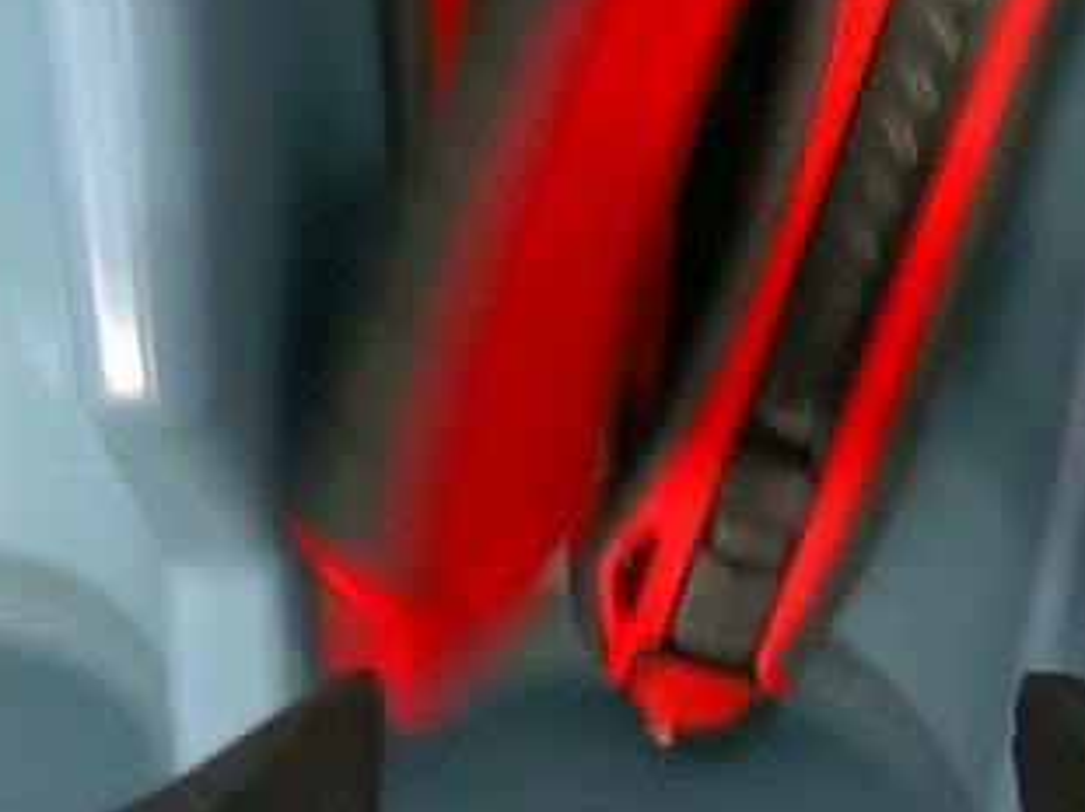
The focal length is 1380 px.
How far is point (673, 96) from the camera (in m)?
0.163
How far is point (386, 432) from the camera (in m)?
0.165
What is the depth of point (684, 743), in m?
0.228
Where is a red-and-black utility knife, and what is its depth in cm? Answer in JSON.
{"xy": [719, 554], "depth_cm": 19.8}
